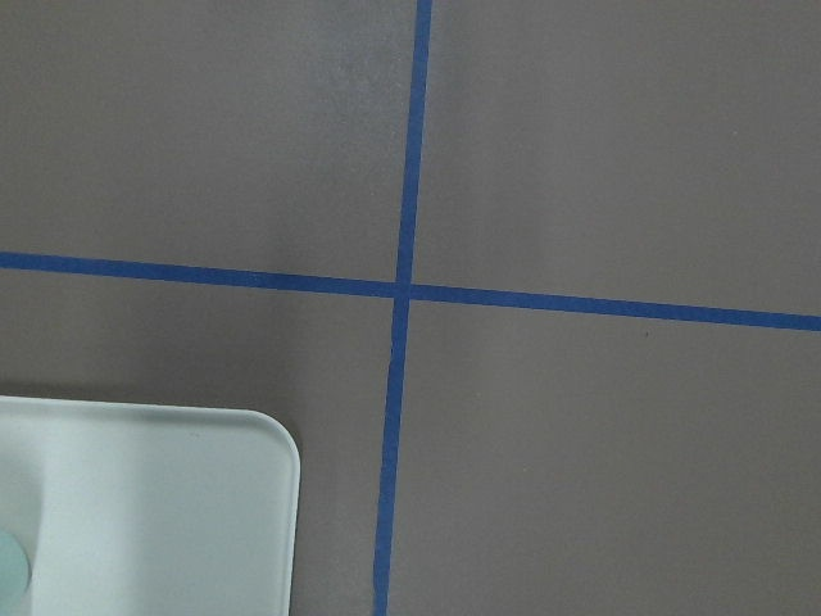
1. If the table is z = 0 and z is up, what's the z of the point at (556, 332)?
0.0 cm.
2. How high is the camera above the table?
37.9 cm.
